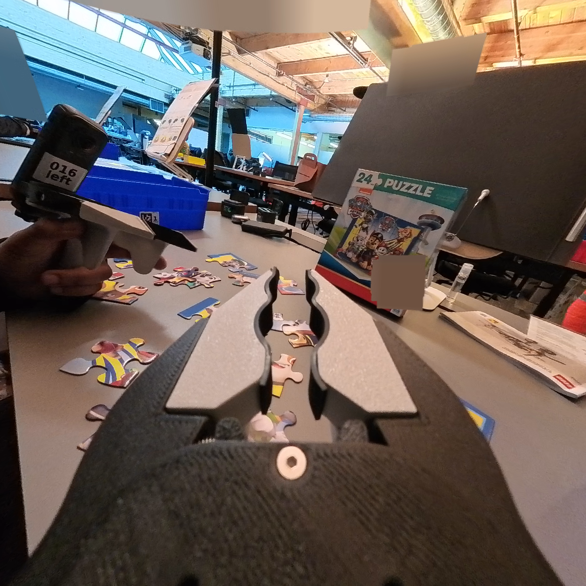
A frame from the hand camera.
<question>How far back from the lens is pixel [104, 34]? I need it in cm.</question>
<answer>Roughly 471.3 cm</answer>
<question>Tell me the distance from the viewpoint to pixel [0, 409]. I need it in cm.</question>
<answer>Roughly 18.7 cm</answer>
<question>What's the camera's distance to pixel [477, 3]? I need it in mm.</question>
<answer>Roughly 3065 mm</answer>
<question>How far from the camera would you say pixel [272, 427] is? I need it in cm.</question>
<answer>Roughly 19.6 cm</answer>
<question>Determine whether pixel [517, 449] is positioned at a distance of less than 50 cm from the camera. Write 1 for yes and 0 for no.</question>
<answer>1</answer>
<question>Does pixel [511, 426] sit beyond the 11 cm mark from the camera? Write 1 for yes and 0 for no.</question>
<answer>1</answer>
